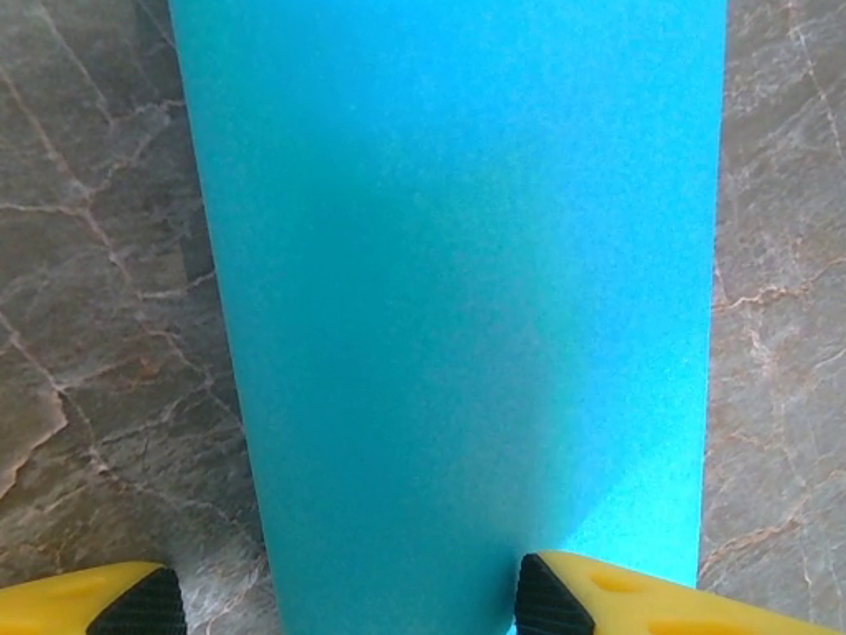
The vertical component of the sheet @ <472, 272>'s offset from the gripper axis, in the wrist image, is 4.1 centimetres up.
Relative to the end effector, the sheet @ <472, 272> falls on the right.
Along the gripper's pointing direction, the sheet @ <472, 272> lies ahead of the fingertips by 1.7 centimetres.
